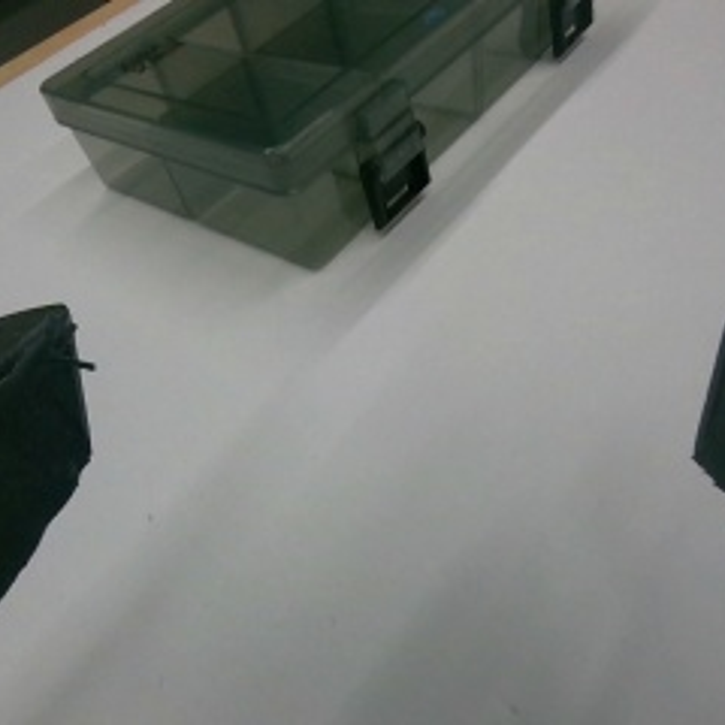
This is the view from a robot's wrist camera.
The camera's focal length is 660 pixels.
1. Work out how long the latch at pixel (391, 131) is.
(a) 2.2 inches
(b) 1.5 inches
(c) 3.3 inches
(b)
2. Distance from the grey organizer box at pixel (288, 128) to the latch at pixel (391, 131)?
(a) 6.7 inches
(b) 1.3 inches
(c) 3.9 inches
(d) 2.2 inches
(b)
